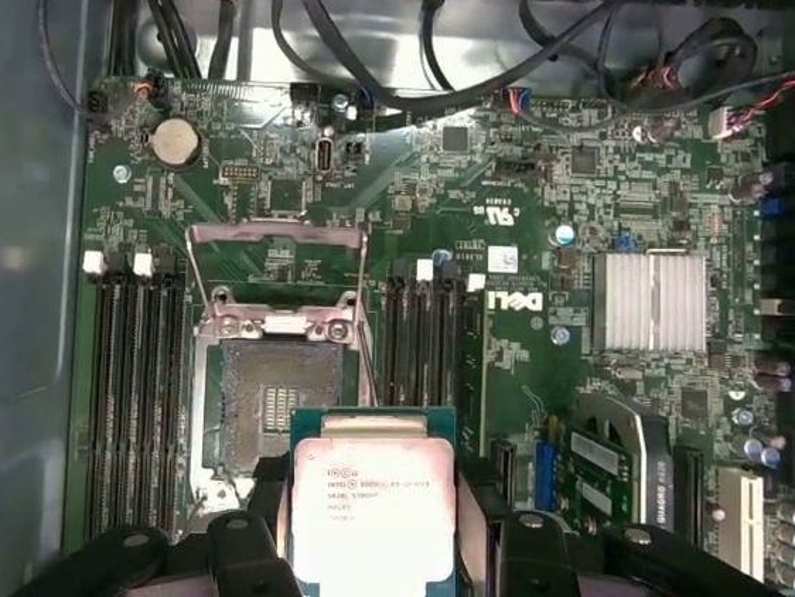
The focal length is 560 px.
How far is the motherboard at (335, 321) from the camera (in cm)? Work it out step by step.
Actual span: about 30.3 cm
Opposite edges: (79, 312), (760, 337)
Apparent span = sqrt((760 - 79)^2 + (337 - 312)^2) = 681 px
Depth = focal length * actual span / apparent span = 560 * 30.3 / 681 = 24.9 cm
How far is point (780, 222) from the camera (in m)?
0.25
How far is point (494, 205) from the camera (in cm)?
25.0
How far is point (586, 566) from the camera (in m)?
0.10
